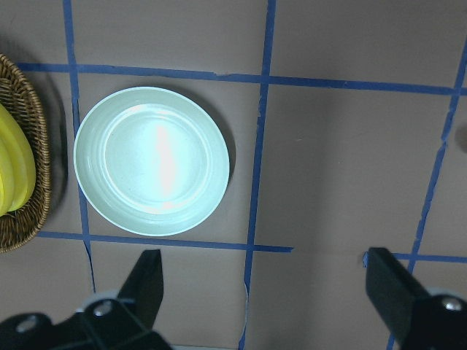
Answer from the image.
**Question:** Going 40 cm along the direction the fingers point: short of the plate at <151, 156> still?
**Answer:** nope

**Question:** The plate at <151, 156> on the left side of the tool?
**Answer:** yep

